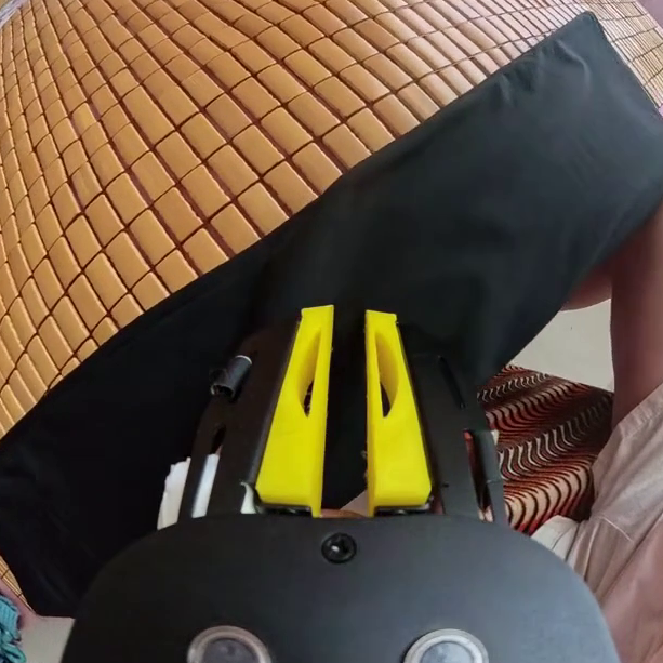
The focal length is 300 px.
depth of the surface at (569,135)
183 millimetres
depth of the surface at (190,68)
190 millimetres
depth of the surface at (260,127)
199 millimetres
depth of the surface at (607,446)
240 millimetres
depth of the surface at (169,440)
194 millimetres
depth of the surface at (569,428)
322 millimetres
